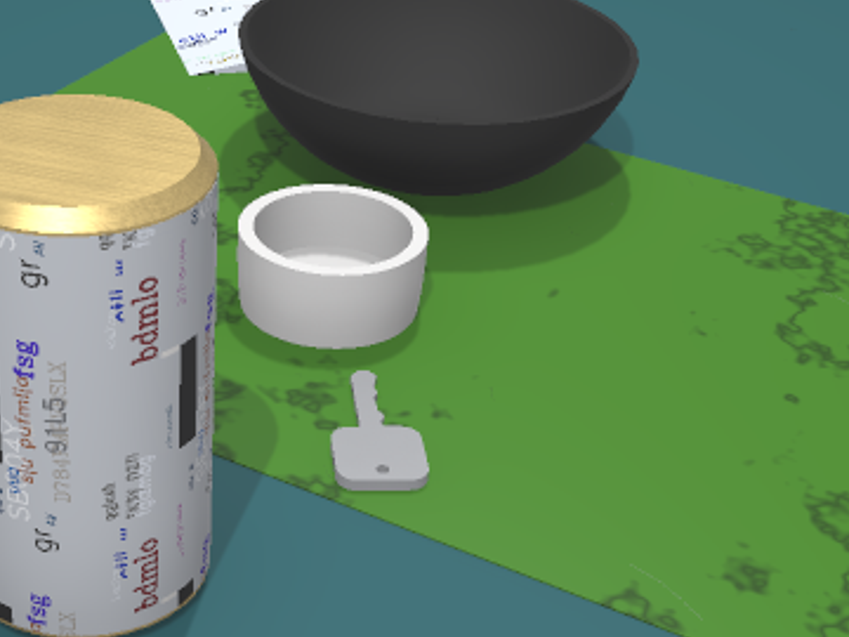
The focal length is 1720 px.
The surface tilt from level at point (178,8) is 10°.
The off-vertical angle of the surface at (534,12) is 21°.
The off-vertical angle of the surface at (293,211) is 1°.
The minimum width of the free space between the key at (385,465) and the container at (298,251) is 1.7 centimeters.
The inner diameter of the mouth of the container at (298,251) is 5.2 centimeters.
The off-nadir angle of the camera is 59°.
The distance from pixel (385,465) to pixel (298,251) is 12.1 centimeters.
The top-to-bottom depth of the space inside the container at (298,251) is 2.1 centimeters.
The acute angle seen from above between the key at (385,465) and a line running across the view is 82°.
